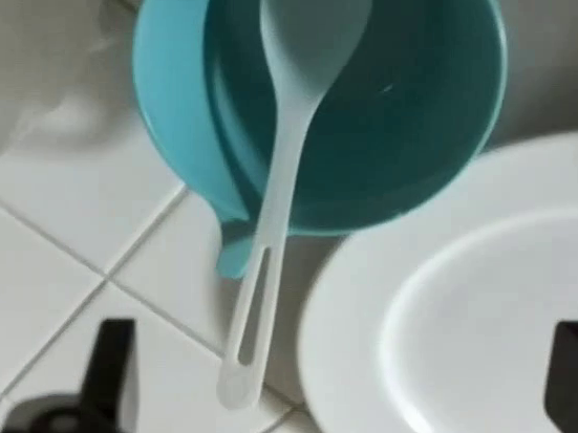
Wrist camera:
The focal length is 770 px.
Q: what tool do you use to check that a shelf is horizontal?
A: A spirit level
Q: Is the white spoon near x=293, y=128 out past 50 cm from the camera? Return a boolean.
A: false
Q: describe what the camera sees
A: A pale spoon rests across a teal bowl beside a white plate on a white tiled surface, with dark gripper parts at the lower edges.
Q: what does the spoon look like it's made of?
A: Whitish plastic
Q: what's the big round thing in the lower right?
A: It's a white plate.
